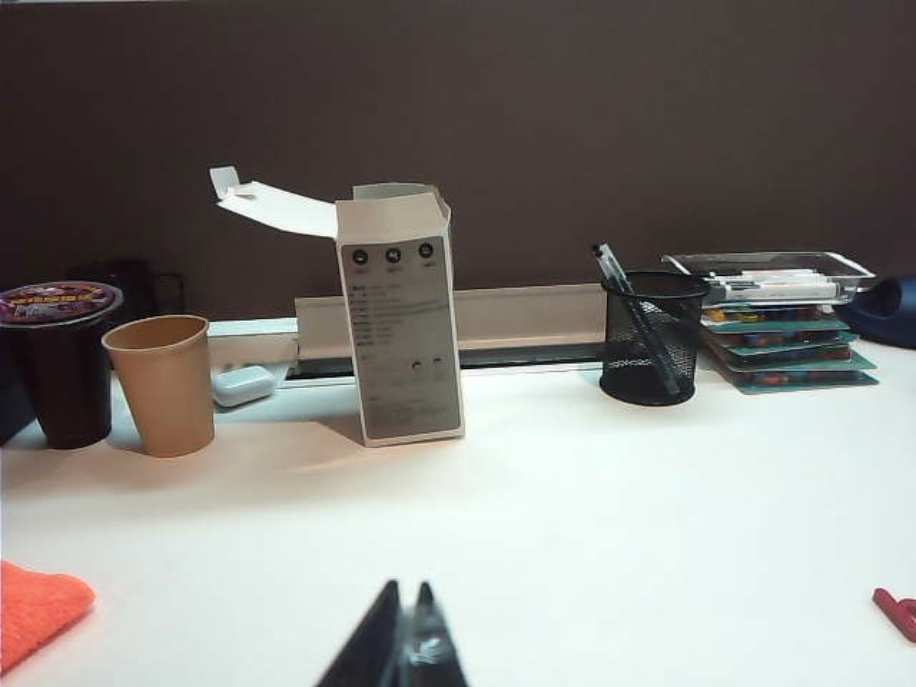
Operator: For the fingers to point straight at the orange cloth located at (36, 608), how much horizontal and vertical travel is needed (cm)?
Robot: left by 21.4 cm, down by 20.0 cm
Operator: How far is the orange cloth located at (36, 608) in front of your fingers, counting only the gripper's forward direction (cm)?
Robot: 15.8 cm
